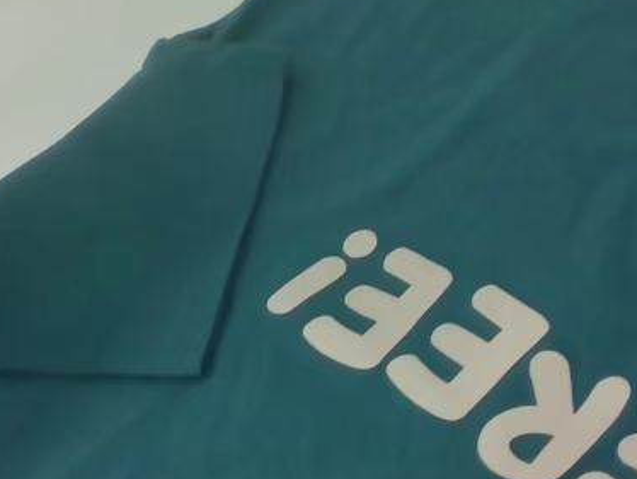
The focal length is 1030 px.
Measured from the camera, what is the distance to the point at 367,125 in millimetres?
447

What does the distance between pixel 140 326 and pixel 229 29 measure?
18.0 cm

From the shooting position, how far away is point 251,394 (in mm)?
368

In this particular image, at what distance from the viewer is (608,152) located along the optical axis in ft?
1.30

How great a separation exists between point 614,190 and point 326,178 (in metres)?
0.12

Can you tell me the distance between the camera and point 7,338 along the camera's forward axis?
0.42 m

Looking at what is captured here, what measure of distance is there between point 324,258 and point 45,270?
0.408ft

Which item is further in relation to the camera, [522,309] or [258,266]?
[258,266]

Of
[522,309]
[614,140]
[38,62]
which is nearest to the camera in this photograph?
[522,309]

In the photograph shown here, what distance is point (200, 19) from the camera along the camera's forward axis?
0.56 meters

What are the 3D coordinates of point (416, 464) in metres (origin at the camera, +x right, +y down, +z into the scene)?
(0.031, 0.072, 0.330)

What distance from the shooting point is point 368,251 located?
1.306ft

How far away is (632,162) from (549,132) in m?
0.04

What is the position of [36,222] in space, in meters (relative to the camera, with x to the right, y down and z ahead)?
(-0.126, -0.008, 0.459)

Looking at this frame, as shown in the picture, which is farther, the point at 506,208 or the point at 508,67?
the point at 508,67

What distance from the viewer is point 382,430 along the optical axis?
1.123 ft

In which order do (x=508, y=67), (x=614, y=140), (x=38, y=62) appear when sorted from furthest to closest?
(x=38, y=62) > (x=508, y=67) > (x=614, y=140)

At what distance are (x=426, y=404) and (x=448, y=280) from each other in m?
0.05

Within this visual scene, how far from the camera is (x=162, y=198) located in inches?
17.66

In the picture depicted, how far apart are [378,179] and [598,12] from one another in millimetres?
124

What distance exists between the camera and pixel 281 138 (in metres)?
0.46

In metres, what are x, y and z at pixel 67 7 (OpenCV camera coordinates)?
(-0.146, -0.134, 0.604)
